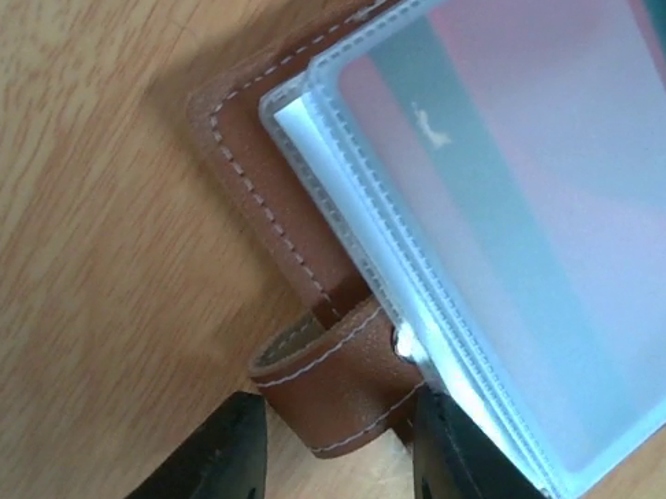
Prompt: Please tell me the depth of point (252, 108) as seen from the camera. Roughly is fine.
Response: Roughly 8 centimeters.

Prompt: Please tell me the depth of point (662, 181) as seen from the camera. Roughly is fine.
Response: Roughly 9 centimeters.

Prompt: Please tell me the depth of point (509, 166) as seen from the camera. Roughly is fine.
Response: Roughly 8 centimeters.

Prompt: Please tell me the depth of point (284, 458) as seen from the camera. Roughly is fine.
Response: Roughly 11 centimeters.

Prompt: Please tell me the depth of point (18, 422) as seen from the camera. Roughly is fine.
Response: Roughly 9 centimeters.

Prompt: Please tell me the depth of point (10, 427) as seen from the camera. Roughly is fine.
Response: Roughly 9 centimeters.

